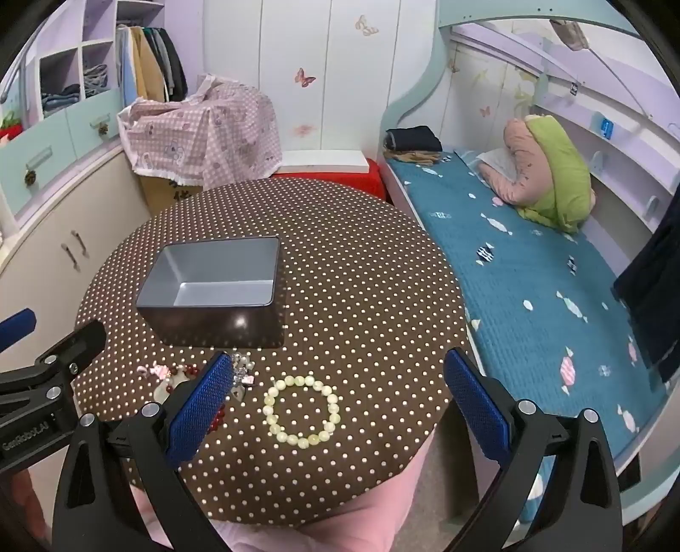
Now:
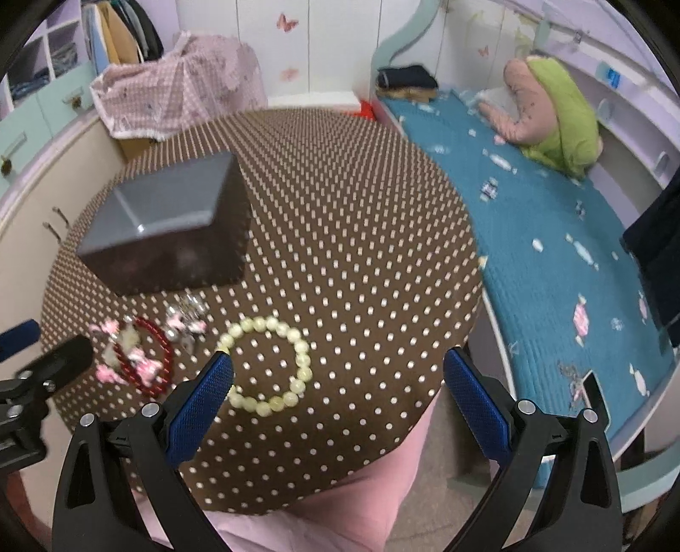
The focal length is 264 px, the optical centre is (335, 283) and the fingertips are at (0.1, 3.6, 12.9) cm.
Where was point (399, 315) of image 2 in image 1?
[404, 377]
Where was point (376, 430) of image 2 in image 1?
[386, 459]
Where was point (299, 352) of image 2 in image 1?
[330, 402]
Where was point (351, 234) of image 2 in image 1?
[368, 311]
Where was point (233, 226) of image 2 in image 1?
[276, 301]
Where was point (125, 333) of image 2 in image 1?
[176, 378]
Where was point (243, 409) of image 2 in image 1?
[287, 443]
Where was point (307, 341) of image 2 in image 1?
[336, 394]
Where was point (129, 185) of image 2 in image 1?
[178, 247]
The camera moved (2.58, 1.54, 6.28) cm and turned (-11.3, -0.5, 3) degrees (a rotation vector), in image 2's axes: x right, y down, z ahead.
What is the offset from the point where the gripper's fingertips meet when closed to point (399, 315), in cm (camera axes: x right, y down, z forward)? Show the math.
Match in image 1: (404, 377)
Lens distortion: small
Corrected for the turn = (404, 377) rotated by (11.3, 0.5, -3) degrees = (406, 318)
Parallax in x = 406 - 399 = 7 px, too small to triangulate
Estimated depth: about 18.5 cm
Right of the camera = (x - centre x) * depth / focal length = (399 - 335) * 18.5 / 264 = 4.5 cm
Down from the camera = (y - centre y) * depth / focal length = (315 - 283) * 18.5 / 264 = 2.2 cm
From the fingertips = (right, down, depth) - fingertips = (4.5, 2.2, 18.5) - (0.1, 3.6, 12.9) = (4.4, -1.4, 5.6) cm
Between the fingers? no
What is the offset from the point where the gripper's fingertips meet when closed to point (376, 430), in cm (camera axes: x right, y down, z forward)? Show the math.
Match in image 1: (386, 459)
Lens distortion: too large to triangulate
Estimated depth: about 14.3 cm
Right of the camera: about 2.5 cm
Down from the camera: about 9.1 cm
From the fingertips = (right, down, depth) - fingertips = (2.5, 9.1, 14.3) - (0.1, 3.6, 12.9) = (2.4, 5.5, 1.4) cm
Between the fingers? no
